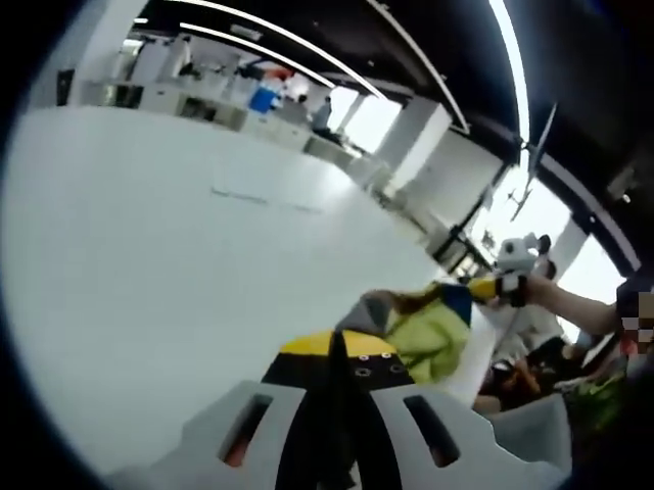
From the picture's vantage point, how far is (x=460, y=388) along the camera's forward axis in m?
0.272

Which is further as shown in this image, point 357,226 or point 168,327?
point 357,226

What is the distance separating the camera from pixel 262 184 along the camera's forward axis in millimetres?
514

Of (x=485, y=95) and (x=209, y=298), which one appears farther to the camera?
(x=485, y=95)

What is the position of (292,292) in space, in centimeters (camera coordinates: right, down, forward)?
(-5.9, 7.3, 29.2)

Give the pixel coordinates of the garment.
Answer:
[419,332]

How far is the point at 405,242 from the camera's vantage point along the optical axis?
2.494ft

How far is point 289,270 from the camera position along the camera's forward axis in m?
0.327

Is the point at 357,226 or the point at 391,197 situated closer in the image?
the point at 357,226

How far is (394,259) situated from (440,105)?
4.308 meters

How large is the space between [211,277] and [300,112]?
14.141 ft

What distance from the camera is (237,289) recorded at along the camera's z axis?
244 millimetres

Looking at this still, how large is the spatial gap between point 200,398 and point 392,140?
4.737m

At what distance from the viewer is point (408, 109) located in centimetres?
380.9

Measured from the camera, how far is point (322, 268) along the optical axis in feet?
1.223

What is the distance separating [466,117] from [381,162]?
2.701 meters

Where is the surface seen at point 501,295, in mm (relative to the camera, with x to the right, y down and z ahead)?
(276, 92, 275)

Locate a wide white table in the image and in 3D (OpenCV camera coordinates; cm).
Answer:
(153, 265), at (-21.6, 3.1, 19.0)

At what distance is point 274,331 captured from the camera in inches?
8.90
